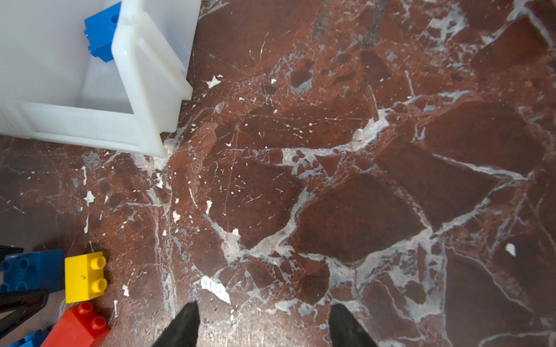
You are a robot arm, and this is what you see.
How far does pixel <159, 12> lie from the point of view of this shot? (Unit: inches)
5.7 in.
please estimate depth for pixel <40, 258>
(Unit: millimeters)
159 mm.
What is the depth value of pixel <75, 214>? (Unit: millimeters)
185 mm.
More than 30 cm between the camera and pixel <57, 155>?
No.
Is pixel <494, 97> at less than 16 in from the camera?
Yes.
